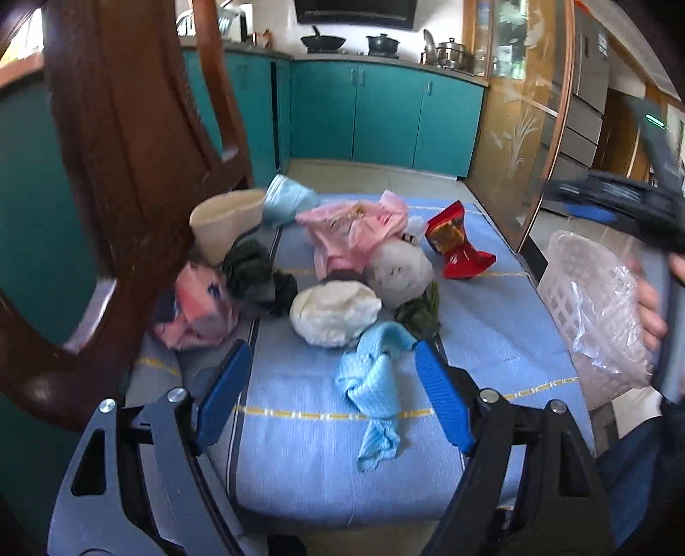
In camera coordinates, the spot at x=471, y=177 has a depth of 159 centimetres.
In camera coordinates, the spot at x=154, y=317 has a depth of 16 centimetres.
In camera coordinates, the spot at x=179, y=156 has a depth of 20 centimetres.
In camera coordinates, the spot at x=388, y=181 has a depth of 155 centimetres.
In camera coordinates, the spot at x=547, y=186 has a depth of 16 centimetres.
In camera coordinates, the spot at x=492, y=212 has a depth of 131 centimetres.
